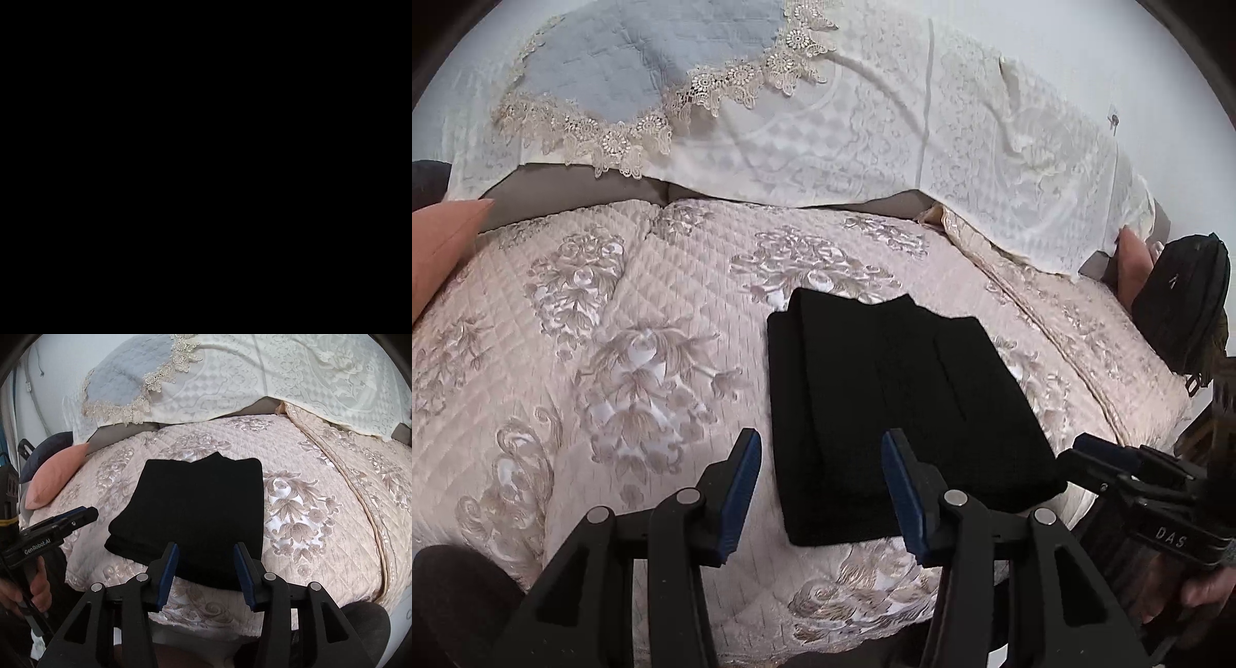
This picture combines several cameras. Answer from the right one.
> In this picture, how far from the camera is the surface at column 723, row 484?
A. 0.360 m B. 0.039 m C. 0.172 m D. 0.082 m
D
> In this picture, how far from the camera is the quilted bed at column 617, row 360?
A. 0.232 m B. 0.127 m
A
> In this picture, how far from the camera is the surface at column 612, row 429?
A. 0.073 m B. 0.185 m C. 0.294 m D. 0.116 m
B
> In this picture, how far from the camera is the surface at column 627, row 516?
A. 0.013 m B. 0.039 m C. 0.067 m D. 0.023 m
C
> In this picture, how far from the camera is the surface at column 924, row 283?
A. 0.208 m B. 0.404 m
B
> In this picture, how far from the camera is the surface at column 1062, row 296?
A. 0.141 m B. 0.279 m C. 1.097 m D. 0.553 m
D
